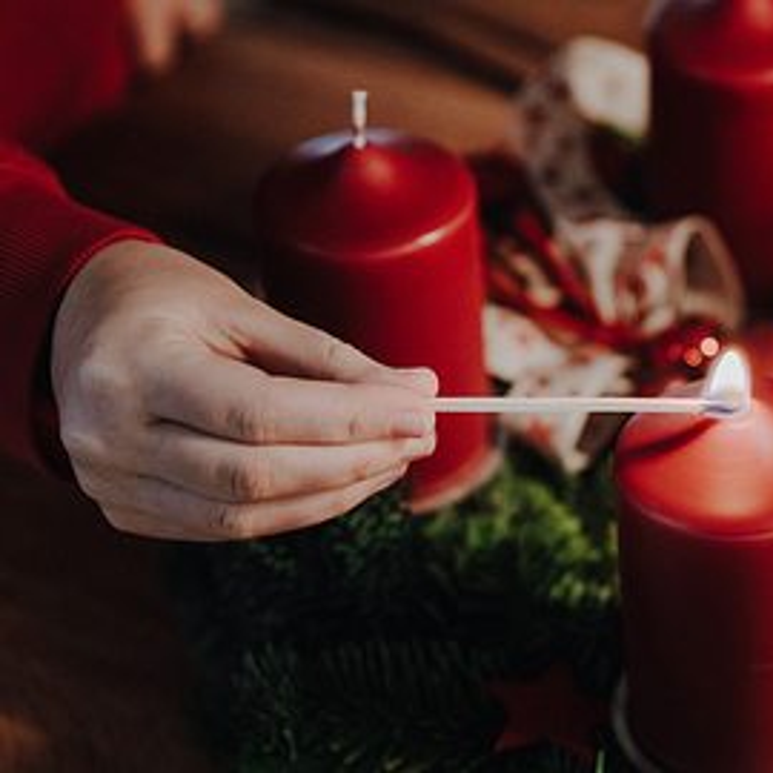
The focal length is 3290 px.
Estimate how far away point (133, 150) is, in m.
1.09
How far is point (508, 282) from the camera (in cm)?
97.3
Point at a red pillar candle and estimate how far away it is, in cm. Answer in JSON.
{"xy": [387, 273], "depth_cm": 87.6}
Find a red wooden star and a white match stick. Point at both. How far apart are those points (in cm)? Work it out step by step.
Red wooden star: pixel (548, 714), depth ≈ 83.8 cm
White match stick: pixel (708, 402), depth ≈ 79.3 cm
Difference across the image ≈ 9.0 cm
Depth difference = 83.8 - 79.3 = 4.5 cm
Distance = √(difference across the image² + depth difference²) = √(9.0² + 4.5²) = 10.1 cm
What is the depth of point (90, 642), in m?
0.90
